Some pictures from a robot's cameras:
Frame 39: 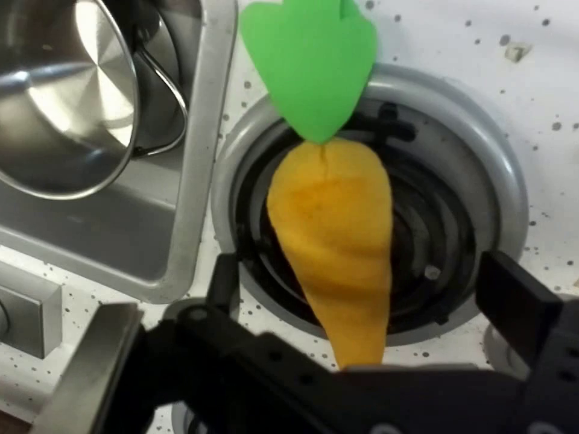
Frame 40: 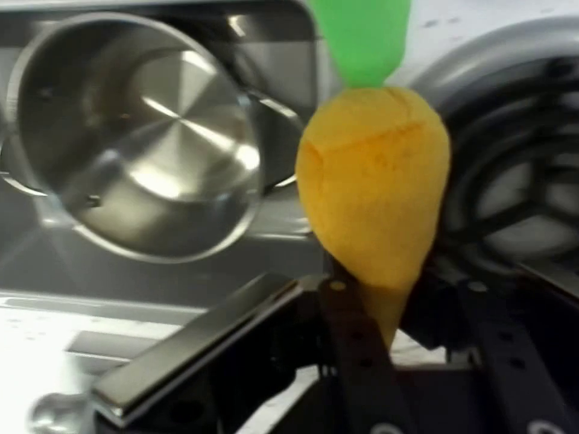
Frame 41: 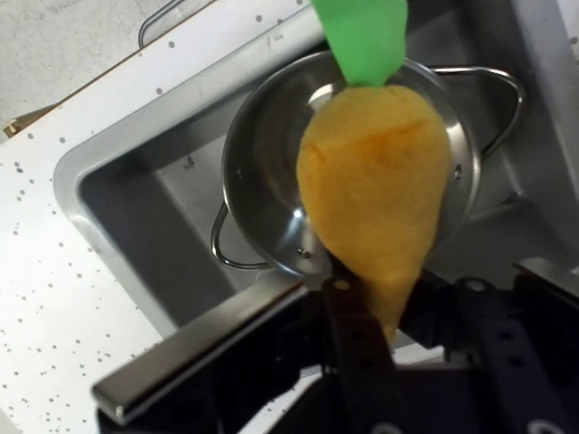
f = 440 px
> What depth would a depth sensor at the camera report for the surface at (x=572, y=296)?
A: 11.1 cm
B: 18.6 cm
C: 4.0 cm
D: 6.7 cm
A
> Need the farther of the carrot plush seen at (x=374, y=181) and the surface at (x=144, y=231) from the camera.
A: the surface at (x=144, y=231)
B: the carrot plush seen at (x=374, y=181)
A
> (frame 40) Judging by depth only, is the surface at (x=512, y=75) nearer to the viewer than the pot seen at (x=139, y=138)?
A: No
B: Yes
B
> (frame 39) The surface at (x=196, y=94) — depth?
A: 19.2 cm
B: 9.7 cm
A
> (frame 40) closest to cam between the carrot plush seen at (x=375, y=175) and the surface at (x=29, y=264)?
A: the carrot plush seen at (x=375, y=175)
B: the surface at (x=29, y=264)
A
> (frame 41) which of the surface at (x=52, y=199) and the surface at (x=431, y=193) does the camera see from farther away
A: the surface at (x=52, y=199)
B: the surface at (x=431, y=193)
A
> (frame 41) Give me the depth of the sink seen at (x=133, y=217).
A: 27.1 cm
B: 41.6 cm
A
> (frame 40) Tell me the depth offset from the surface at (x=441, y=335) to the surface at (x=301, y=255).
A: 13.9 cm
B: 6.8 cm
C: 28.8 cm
A
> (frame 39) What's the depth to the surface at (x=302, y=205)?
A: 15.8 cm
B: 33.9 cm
A
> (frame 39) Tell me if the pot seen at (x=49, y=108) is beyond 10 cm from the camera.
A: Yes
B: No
A
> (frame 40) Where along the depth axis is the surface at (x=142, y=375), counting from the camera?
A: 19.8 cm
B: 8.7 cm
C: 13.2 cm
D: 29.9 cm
B
